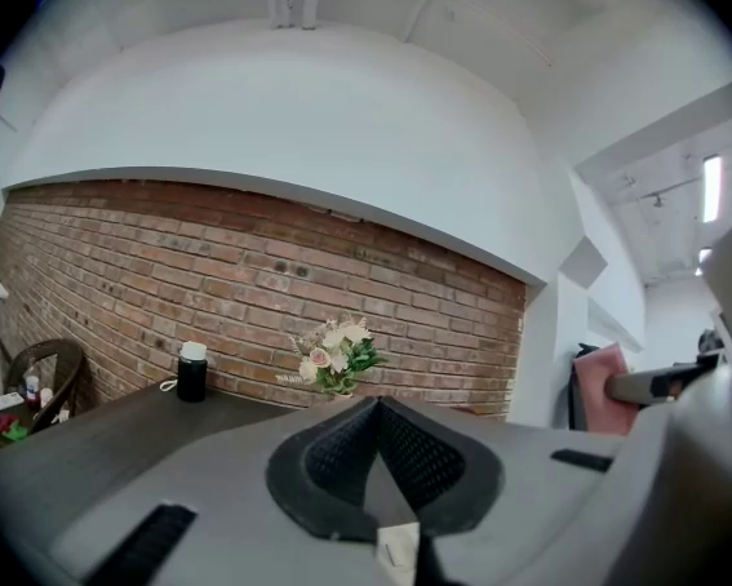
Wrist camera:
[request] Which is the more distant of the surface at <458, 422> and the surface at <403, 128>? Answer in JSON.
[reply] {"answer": "surface at <403, 128>"}
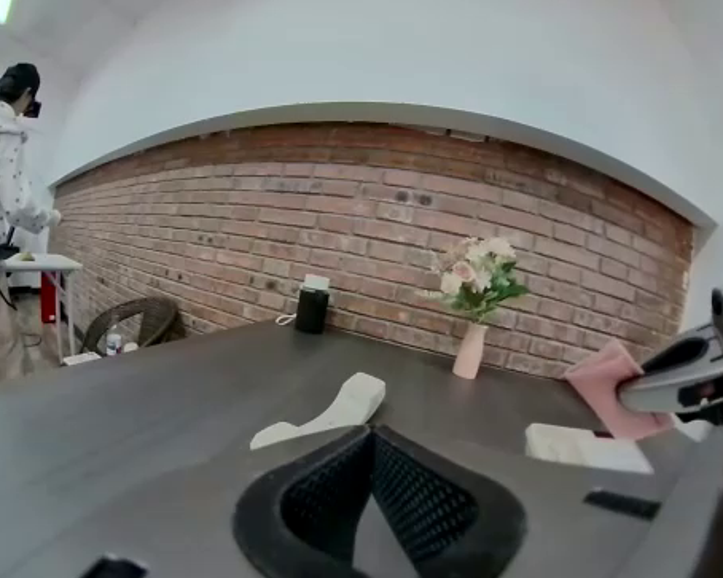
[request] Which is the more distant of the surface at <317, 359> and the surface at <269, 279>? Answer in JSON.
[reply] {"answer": "surface at <269, 279>"}
